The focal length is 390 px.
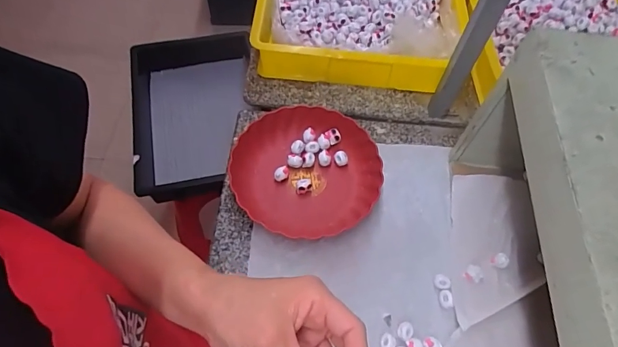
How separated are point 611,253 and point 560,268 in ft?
0.140

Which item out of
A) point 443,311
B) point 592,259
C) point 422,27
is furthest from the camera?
point 422,27

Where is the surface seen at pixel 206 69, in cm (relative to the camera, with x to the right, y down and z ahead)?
(-30.0, -30.6, 114.0)

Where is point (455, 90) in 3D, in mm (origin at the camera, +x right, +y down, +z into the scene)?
(257, -146, 683)

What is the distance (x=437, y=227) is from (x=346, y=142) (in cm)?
21.1

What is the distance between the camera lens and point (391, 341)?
0.542m

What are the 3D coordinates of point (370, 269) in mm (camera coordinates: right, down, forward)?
(103, 160, 651)

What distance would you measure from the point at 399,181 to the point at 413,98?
0.624 ft

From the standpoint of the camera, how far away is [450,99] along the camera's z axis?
0.700m

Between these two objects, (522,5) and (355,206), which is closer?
(355,206)

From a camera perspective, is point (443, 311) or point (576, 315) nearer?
point (576, 315)

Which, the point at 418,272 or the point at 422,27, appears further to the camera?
the point at 422,27

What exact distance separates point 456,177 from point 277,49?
1.268 feet

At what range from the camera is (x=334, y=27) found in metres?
0.819

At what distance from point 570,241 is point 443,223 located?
302mm

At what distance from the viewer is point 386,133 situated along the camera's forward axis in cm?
74.3

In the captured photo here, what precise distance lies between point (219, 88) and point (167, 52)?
6.85 inches

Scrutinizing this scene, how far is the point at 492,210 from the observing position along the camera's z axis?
0.625 m

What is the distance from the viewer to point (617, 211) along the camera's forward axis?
345mm

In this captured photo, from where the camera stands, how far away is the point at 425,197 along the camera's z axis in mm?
679

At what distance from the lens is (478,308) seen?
56.2 centimetres

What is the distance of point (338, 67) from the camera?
738 millimetres

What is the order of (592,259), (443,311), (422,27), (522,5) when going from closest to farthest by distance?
(592,259) < (443,311) < (422,27) < (522,5)
